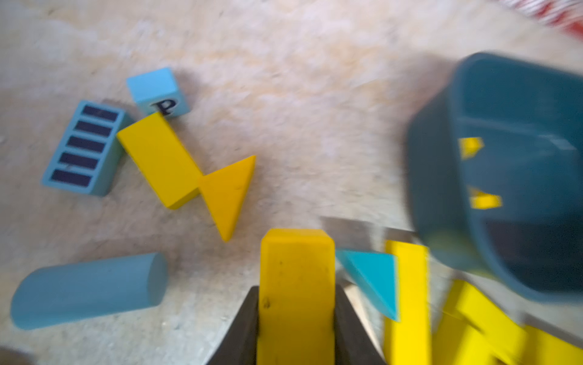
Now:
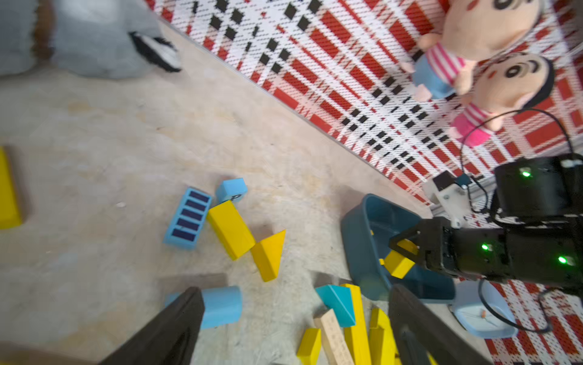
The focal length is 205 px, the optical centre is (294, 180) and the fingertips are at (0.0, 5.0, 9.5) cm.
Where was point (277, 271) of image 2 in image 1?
[238, 224]
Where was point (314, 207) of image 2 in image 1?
[346, 106]
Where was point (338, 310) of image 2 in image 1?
[365, 290]
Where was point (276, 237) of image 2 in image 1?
[230, 170]
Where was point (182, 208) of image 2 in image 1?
[70, 135]
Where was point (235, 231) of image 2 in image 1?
[163, 163]
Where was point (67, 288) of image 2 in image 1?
out of view
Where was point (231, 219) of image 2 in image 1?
[156, 145]
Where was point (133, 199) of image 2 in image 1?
[14, 130]
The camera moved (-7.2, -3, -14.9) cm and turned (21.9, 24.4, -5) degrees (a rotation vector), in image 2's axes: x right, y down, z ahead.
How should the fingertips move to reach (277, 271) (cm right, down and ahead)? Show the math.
Match in image 1: (238, 224)
Lens distortion: small
With the camera's turn undone = (238, 224) rotated by (-21.9, -24.4, 5) degrees = (85, 336)
Disparity in x = 85 - 277 = -192 px
Pixels from centre = 85 - 294 = -209 px
Depth = (focal length · move right - pixels from centre · move ahead) / disparity = (205 · (-7.2) - (-209) · (-14.9)) / (-192) = (-1476 - 3114.1) / (-192) = -4590.1 / (-192) = 23.9 cm
Right of the camera ≈ -2.0 cm
Down from the camera ≈ 10.0 cm
Offset = (right, down, depth) - fingertips = (-2.0, 10.0, 23.9) - (0.0, 5.0, 9.5) = (-2.0, 5.0, 14.4) cm
Between the fingers? no
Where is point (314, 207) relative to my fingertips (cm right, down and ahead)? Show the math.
Match in image 1: (346, 106)
Lens distortion: small
With the camera's turn undone = (346, 106) rotated by (-21.9, -24.4, 5) degrees = (258, 190)
Disparity in x = 258 - 314 = -56 px
Pixels from centre = 258 - 294 = -36 px
Depth = (focal length · move right - pixels from centre · move ahead) / disparity = (205 · (-7.2) - (-36) · (-14.9)) / (-56) = (-1476 - 536.4) / (-56) = -2012.4 / (-56) = 35.9 cm
Right of the camera ≈ 3.4 cm
Down from the camera ≈ 4.5 cm
Offset = (right, down, depth) - fingertips = (3.4, 4.5, 35.9) - (0.0, 5.0, 9.5) = (3.4, -0.5, 26.4) cm
Between the fingers? no
